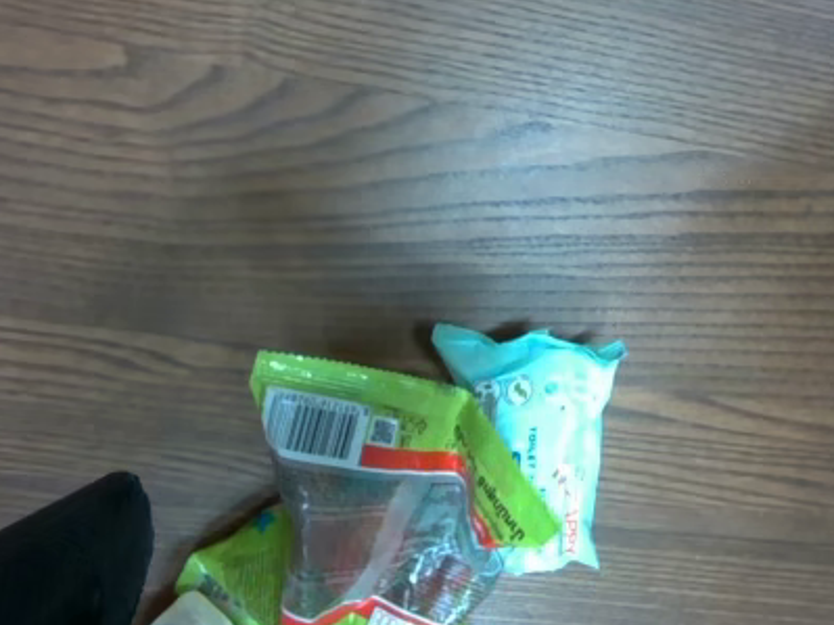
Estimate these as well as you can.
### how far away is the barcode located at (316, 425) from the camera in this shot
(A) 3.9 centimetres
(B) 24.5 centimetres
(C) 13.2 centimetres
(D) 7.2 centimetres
(B) 24.5 centimetres

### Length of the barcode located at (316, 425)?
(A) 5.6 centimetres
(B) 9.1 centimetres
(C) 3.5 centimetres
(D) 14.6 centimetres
(C) 3.5 centimetres

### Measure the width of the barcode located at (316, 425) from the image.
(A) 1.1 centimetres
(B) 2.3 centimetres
(B) 2.3 centimetres

